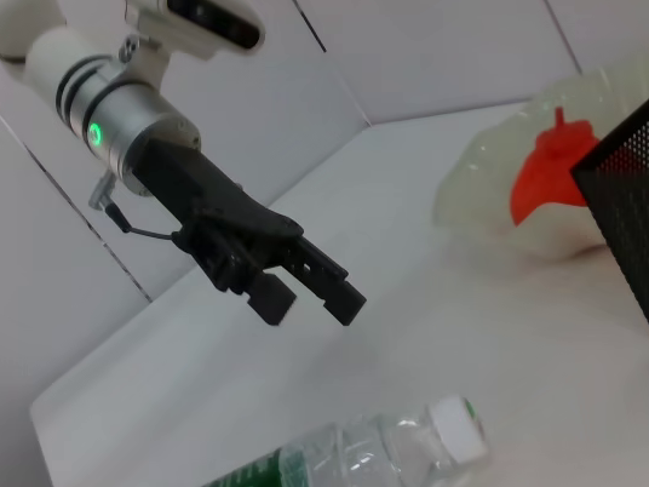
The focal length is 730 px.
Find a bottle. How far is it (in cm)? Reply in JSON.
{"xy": [342, 485], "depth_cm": 35.8}
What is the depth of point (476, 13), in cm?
74.3
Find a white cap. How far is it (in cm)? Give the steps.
Position in the image: (457, 424)
Edges: (444, 398), (474, 459)
Span in pixels = √((474 − 444)² + (459 − 398)²) = 68 px
True span ≈ 3.1 cm
Distance from the camera = focal length × true span / span in pixels = 730 × 3.1 / 68 = 33.3 cm
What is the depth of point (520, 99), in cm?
77.7
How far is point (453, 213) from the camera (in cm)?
52.9
